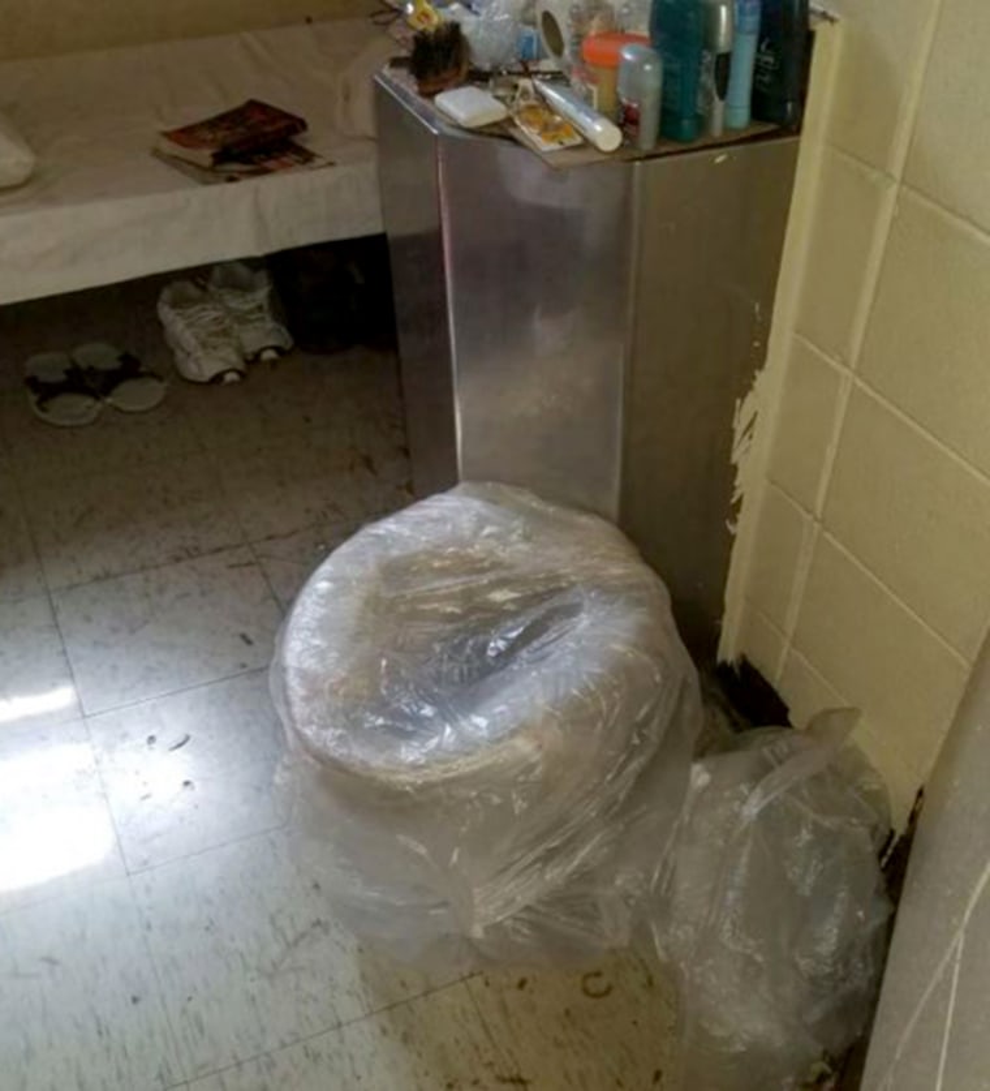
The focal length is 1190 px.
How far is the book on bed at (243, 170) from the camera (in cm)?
206.6
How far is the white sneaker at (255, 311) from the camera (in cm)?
236.7
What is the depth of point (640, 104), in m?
1.118
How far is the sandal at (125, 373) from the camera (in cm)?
230.5
